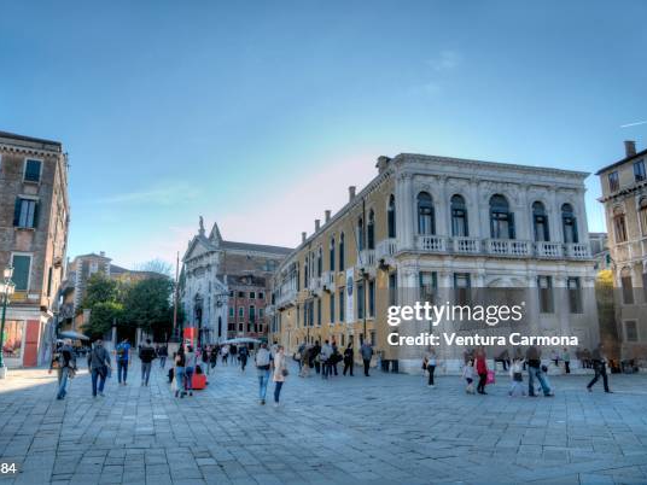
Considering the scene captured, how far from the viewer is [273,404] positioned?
11667mm

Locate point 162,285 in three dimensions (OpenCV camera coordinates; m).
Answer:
(-21.41, 5.70, 63.60)

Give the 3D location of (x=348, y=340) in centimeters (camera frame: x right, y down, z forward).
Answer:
(159, 638, 3145)

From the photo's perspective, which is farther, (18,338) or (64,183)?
(64,183)

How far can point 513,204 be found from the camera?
27484 mm

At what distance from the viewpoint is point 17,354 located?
79.0 feet

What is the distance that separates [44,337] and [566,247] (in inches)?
1203

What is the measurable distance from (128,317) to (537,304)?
163ft

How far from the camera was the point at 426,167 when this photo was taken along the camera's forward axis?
85.5 feet

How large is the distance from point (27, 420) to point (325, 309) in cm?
2781

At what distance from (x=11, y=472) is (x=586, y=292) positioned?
28.5 metres

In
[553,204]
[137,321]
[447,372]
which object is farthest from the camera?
[137,321]

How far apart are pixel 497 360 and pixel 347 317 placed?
9.85 metres

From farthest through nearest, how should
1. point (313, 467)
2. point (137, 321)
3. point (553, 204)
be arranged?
1. point (137, 321)
2. point (553, 204)
3. point (313, 467)

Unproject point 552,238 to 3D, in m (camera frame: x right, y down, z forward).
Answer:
(12.89, -0.24, 27.78)

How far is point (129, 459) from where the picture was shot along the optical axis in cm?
610

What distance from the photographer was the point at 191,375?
13.7m

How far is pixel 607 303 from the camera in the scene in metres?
31.2

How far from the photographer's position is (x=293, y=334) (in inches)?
1744

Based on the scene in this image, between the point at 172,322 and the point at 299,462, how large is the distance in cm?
6226

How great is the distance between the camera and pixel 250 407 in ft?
36.9

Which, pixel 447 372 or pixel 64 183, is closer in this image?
pixel 447 372
